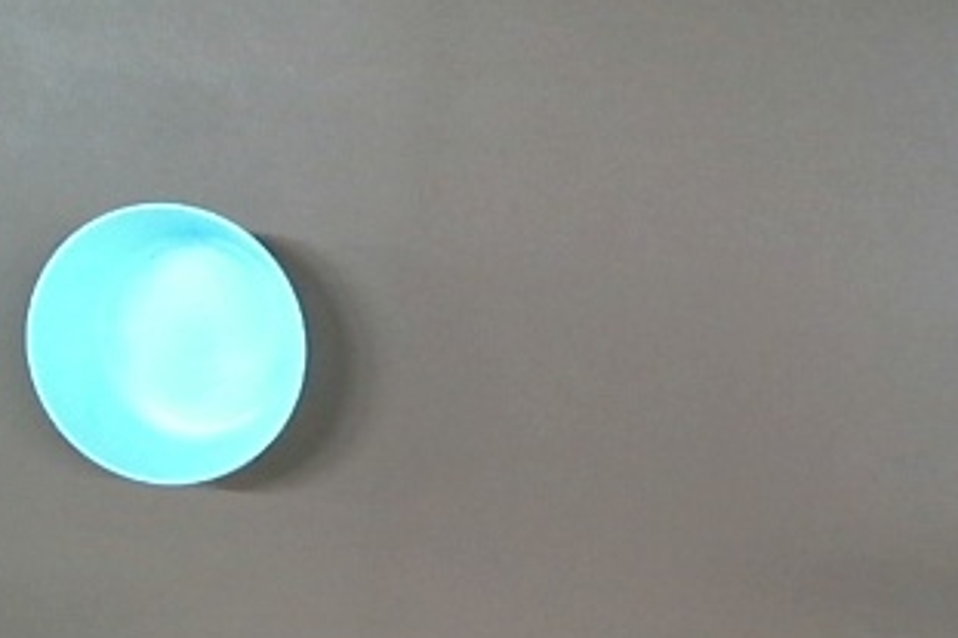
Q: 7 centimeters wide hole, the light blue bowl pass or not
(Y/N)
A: N
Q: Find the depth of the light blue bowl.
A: 54.3 centimeters
